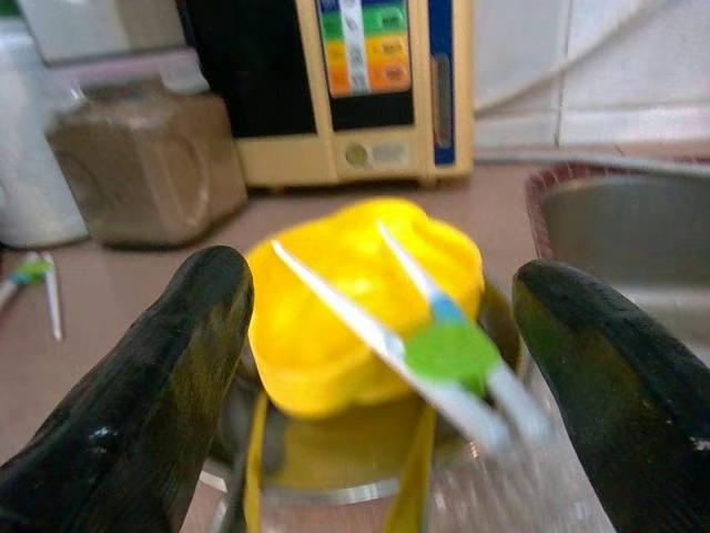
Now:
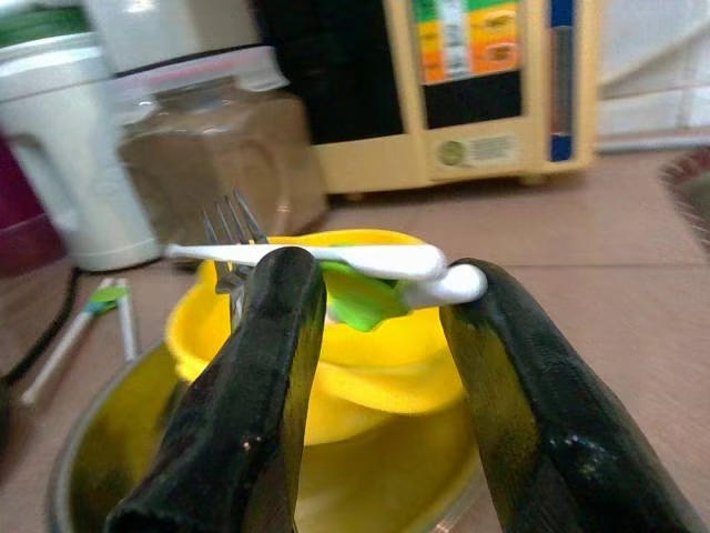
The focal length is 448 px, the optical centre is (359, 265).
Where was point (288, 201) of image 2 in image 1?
[210, 190]
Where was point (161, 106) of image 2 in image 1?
[90, 97]
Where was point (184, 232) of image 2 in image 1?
[112, 214]
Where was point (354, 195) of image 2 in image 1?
[272, 188]
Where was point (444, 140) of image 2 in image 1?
[350, 144]
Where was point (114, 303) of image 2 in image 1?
[41, 278]
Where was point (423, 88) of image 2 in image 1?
[331, 98]
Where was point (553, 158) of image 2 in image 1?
[438, 164]
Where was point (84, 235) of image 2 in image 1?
[10, 213]
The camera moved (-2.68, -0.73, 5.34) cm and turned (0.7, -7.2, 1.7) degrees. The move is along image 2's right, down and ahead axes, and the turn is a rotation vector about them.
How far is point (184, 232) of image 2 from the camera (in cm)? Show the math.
In image 1: (112, 214)
Lens distortion: small
With the camera's turn undone = (112, 214) rotated by (-0.7, 7.2, -1.7) degrees = (180, 228)
Parallax in x = 180 − 184 = -4 px, too small to triangulate
Depth ≈ 32.7 cm
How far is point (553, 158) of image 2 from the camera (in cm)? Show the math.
In image 1: (438, 164)
Lens distortion: small
With the camera's turn undone = (438, 164) rotated by (-0.7, 7.2, -1.7) degrees = (494, 164)
Parallax in x = 494 − 553 = -59 px
Pixels from centre = 494 − 359 = 135 px
Depth = (focal length × move right − pixels from centre × move ahead) / parallax = (448 × (-2.68) − 135 × 5.34) / (-59) = (-1200.64 − 720.9) / (-59) = -1921.54 / (-59) = 32.6 cm
